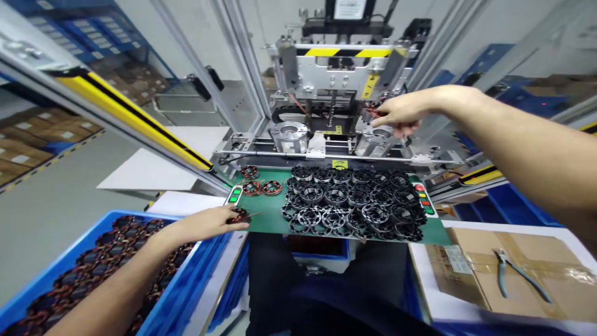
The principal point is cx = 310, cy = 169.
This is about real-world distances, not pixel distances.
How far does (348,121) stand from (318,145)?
0.58 metres

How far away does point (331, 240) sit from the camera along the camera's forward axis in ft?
3.80

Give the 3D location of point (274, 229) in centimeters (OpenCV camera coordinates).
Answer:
(-11.2, 24.8, 46.0)

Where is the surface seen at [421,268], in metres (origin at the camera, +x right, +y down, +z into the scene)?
(0.419, 0.497, 0.559)

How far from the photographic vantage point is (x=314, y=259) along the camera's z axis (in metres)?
1.05

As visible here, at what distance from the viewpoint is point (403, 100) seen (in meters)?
0.26

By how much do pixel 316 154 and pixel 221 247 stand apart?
57.1 cm

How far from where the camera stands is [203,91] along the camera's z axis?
54.5 cm

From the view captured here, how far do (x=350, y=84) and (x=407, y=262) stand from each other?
3.082 feet

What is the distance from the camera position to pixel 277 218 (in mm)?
468

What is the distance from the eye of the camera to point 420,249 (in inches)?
23.93

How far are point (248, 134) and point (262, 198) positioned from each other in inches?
15.45

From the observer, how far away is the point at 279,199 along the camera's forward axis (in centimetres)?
50.3

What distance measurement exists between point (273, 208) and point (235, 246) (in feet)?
1.09

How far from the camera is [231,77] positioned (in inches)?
37.50

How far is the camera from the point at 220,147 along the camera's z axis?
47.8 cm

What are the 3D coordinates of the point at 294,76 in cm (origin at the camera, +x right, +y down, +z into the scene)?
(-5.2, -40.4, 49.0)
